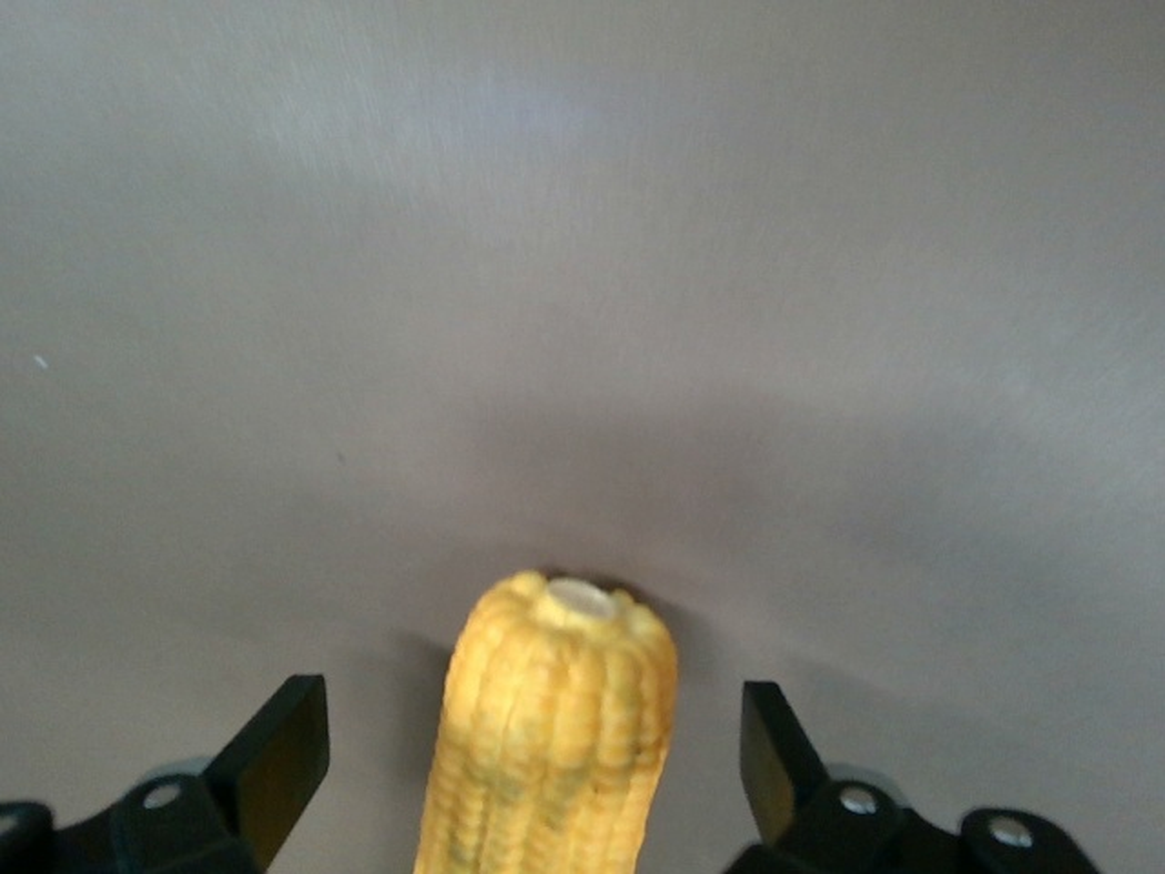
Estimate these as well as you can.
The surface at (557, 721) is four centimetres above the table.
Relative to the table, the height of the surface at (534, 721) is four centimetres.
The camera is sixteen centimetres above the table.
